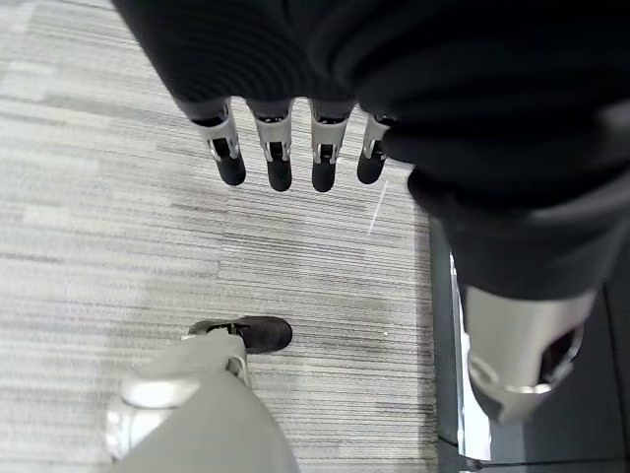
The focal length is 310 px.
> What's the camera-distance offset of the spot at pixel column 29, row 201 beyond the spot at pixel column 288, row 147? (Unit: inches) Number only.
15.7
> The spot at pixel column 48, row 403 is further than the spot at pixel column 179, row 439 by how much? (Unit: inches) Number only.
14.7
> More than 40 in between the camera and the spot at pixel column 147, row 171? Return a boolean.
false
